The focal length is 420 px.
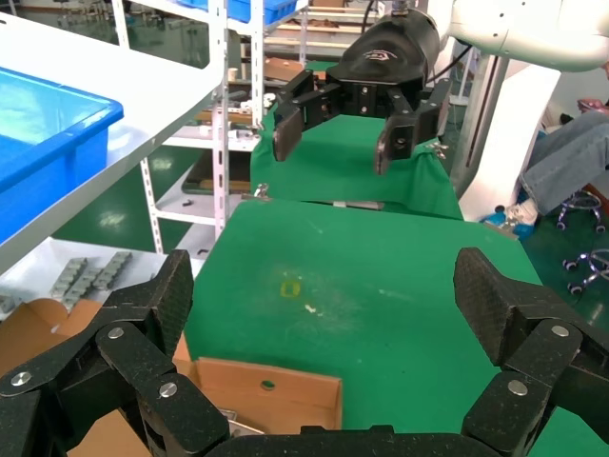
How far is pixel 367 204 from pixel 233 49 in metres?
1.724

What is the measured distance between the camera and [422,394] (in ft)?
1.743

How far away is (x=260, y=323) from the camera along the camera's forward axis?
61.4 centimetres

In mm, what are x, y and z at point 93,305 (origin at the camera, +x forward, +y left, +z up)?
(493, 256, -93)

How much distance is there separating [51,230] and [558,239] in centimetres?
257.4

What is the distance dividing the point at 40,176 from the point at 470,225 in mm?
792

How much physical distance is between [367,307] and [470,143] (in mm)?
1410

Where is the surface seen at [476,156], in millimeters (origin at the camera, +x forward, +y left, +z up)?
(1817, -746, 312)

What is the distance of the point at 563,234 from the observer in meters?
2.387

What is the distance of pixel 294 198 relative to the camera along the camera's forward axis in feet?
4.502

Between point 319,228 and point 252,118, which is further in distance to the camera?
point 252,118

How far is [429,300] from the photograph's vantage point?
0.678 meters

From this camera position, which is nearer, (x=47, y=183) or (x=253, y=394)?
(x=47, y=183)

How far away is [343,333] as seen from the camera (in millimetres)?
609

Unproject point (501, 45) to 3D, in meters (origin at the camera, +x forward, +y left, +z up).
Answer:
(0.536, -0.253, 0.235)

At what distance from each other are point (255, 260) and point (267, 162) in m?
0.635

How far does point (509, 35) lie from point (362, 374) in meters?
0.473

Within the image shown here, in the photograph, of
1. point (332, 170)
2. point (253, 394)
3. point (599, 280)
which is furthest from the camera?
point (599, 280)

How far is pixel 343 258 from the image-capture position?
2.475 feet

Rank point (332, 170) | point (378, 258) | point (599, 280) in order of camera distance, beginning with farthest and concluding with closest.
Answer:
point (599, 280) → point (332, 170) → point (378, 258)

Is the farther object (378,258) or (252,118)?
(252,118)

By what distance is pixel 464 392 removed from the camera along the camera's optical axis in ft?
1.762

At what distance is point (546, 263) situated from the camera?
2.154 metres
